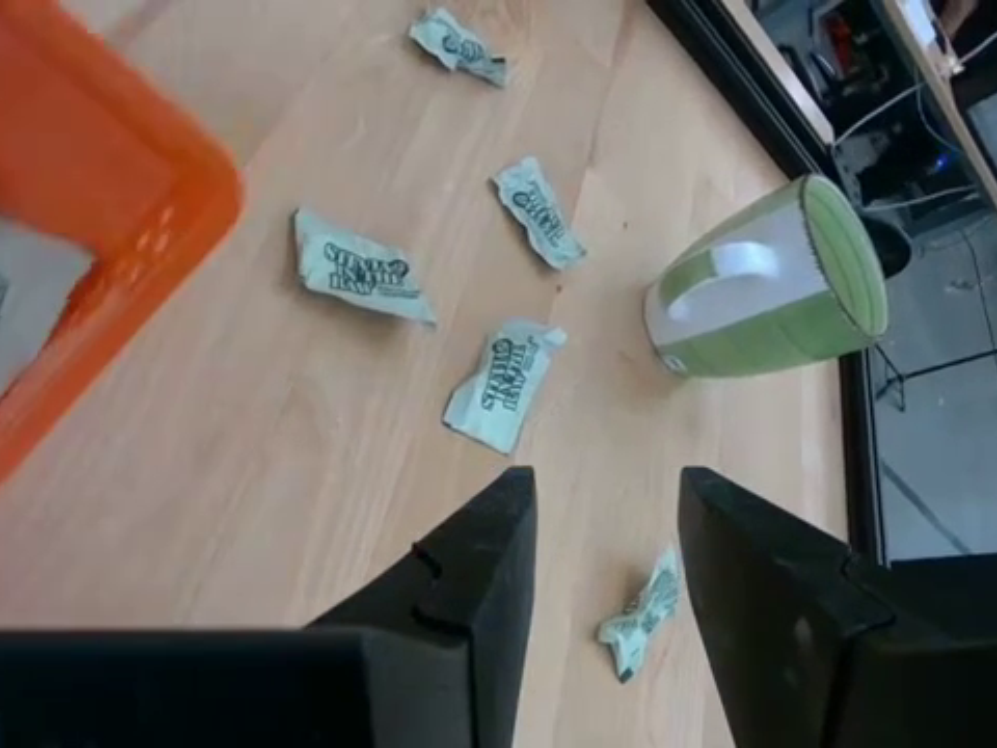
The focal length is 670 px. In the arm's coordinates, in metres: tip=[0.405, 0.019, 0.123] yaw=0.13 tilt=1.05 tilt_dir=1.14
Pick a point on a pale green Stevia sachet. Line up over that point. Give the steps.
Pale green Stevia sachet: pixel (354, 269)
Spot straight below the gripper: (272, 592)
Offset right in the image ≈ 0.006 m
Offset up in the image ≈ 0.112 m
Image right, in the arm's axes = (cos(yaw), sin(yaw)) = (cos(0.13), sin(0.13)) = (0.992, 0.130)
Image up, in the arm's axes = (-sin(yaw), cos(yaw)) = (-0.130, 0.992)
Move = offset right × image right + offset up × image up = 0.006 × (0.992, 0.130) + 0.112 × (-0.130, 0.992) = (-0.009, 0.112) m
Goal = tip + move = (0.405, 0.019) + (-0.009, 0.112) = (0.396, 0.131) m
Distance to move = √((-0.009)² + 0.112²) = 0.112 m
Lined up before moving (within 0.02 m)? 0.112 ≥ 0.02, so no
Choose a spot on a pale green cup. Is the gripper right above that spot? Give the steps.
Pale green cup: pixel (769, 300)
Spot straight below the gripper: (272, 592)
Offset right in the image ≈ 0.171 m
Offset up in the image ≈ 0.138 m
Image right, in the arm's axes = (cos(yaw), sin(yaw)) = (cos(0.13), sin(0.13)) = (0.992, 0.130)
Image up, in the arm's axes = (-sin(yaw), cos(yaw)) = (-0.130, 0.992)
Move = offset right × image right + offset up × image up = 0.171 × (0.992, 0.130) + 0.138 × (-0.130, 0.992) = (0.152, 0.159) m
Goal = tip + move = (0.405, 0.019) + (0.152, 0.159) = (0.557, 0.178) m
Distance to move = √(0.152² + 0.159²) = 0.220 m
Lined up (within 0.02 m)? 0.220 ≥ 0.02, so no
